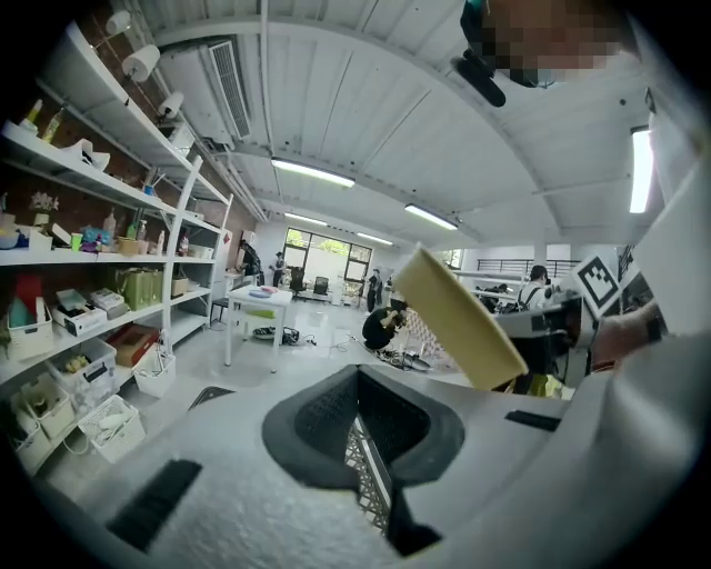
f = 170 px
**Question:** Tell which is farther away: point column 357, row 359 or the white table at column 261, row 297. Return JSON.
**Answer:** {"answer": "point column 357, row 359"}

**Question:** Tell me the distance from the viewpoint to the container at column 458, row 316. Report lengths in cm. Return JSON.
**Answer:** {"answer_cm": 10.9}

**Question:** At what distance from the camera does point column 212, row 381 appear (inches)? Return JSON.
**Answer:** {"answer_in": 44.1}

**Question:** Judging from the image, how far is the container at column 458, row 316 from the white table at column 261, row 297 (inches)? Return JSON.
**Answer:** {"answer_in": 70.3}

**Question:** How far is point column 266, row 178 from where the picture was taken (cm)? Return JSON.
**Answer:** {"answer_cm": 308.4}

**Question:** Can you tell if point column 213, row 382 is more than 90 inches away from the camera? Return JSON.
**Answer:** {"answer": false}

